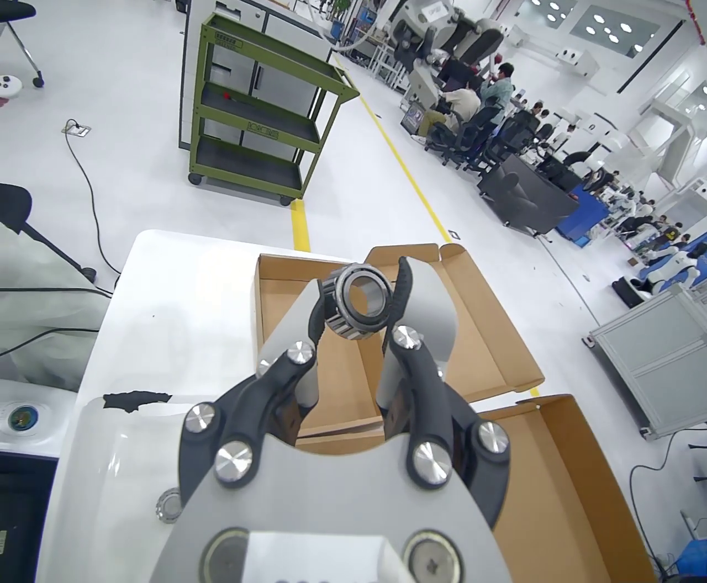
Between the green steel trolley near (260, 111) and the roller bearing near (338, 323), what's the distance? I need it in cm. Tell me briefly. Answer: Roughly 156.6 cm in a straight line.
Between the surface at (564, 380) and the surface at (181, 117), what's the distance? I need it in cm. Tell me briefly. Answer: Roughly 294.3 cm in a straight line.
Between the surface at (239, 440) and the surface at (137, 255), what's the distance? I need it in cm. Tell me briefly. Answer: Roughly 55.2 cm in a straight line.
